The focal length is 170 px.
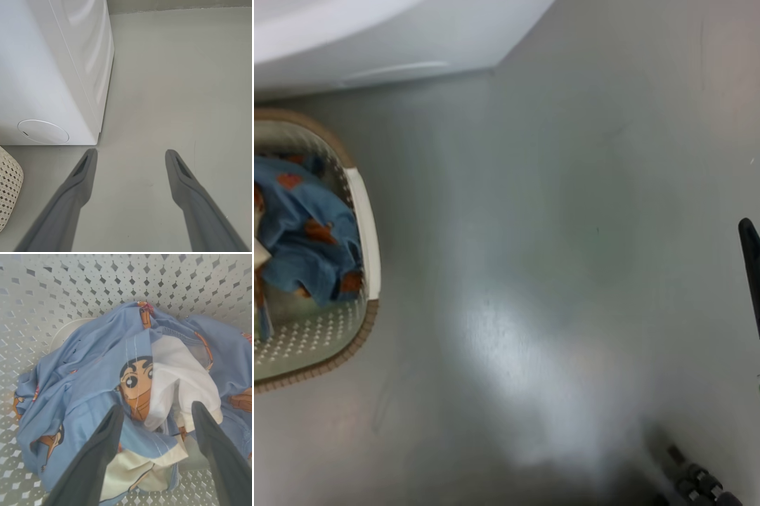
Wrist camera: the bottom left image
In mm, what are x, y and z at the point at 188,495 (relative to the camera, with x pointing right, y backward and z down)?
(57, -155, 109)

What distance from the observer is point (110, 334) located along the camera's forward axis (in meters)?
0.15

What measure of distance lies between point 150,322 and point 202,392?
0.231 ft

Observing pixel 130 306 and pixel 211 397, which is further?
pixel 130 306

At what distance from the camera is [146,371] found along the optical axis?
0.349 feet

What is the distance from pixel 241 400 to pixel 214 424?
0.09 meters

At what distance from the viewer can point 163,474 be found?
158 mm

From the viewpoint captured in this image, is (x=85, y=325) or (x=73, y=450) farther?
(x=85, y=325)

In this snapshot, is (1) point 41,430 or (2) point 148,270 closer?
(2) point 148,270

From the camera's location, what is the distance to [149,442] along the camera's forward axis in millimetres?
116

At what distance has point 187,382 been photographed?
10.7 centimetres

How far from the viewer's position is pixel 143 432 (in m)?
0.12

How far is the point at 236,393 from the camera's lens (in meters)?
0.14

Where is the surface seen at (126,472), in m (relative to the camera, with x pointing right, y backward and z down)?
(0.001, -0.123, 0.065)

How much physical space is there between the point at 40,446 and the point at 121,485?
73 millimetres

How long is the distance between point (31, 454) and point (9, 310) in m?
0.11

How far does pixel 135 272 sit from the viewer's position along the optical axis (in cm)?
12.8

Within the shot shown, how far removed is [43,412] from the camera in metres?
0.15

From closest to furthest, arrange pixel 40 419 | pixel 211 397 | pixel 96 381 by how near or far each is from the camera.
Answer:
pixel 211 397
pixel 96 381
pixel 40 419

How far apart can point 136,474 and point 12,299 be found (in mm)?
157

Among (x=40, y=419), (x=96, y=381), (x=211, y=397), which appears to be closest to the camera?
(x=211, y=397)

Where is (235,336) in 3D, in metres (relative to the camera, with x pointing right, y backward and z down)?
(0.088, -0.126, -0.036)
